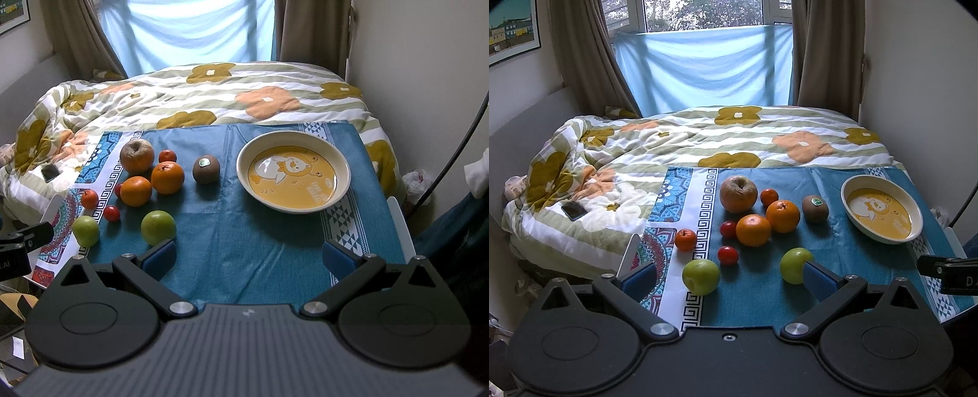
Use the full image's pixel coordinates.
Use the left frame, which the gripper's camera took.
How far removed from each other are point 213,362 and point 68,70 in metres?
2.06

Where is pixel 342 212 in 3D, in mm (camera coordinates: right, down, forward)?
(160, 42, 357)

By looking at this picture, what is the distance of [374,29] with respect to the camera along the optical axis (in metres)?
0.88

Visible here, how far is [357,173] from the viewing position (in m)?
0.41

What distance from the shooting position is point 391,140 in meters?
0.98

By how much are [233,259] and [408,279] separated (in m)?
0.27

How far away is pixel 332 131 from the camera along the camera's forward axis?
0.50 meters

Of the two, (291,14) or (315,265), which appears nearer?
(315,265)

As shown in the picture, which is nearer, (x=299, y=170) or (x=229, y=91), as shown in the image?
(x=299, y=170)

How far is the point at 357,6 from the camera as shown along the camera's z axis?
37.76 inches

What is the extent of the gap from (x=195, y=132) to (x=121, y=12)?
1550 millimetres

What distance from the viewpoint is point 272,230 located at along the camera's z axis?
1.117ft

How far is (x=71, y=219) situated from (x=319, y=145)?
1.720 feet

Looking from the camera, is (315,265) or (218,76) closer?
(315,265)

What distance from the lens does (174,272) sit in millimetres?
296

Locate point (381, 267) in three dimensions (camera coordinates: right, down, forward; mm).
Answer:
(53, 32, 75)

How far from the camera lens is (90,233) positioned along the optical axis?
30.0cm
